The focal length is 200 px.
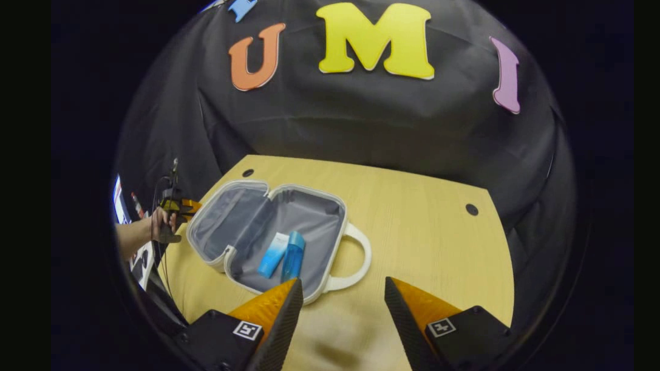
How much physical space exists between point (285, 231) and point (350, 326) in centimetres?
28.2

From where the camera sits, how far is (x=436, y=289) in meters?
0.319

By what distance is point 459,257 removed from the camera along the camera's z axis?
37.6cm

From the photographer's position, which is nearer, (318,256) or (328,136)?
(318,256)

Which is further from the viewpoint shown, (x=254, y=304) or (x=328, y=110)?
(x=328, y=110)

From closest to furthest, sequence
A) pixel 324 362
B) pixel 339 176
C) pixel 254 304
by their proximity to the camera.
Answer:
pixel 254 304, pixel 324 362, pixel 339 176

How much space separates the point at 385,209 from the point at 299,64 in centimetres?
61.1

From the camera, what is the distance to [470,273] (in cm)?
33.2

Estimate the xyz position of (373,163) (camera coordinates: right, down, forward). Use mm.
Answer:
(164, -100, 742)

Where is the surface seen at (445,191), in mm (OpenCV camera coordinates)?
(378, 11, 578)

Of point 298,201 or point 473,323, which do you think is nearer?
point 473,323

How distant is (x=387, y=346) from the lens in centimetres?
23.1

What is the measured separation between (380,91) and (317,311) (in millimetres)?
684

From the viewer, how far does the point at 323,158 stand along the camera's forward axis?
0.800 m

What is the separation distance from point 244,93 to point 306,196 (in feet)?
1.797

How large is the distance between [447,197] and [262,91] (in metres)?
0.760

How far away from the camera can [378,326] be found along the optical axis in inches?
10.56

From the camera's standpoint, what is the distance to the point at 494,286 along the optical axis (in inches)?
11.20

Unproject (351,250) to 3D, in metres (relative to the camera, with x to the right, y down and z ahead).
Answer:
(0.049, 0.163, 0.422)

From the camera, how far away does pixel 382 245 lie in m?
0.431

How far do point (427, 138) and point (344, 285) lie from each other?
1.868ft

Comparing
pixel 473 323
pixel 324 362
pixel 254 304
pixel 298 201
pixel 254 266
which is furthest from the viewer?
pixel 298 201

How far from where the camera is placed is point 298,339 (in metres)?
0.256
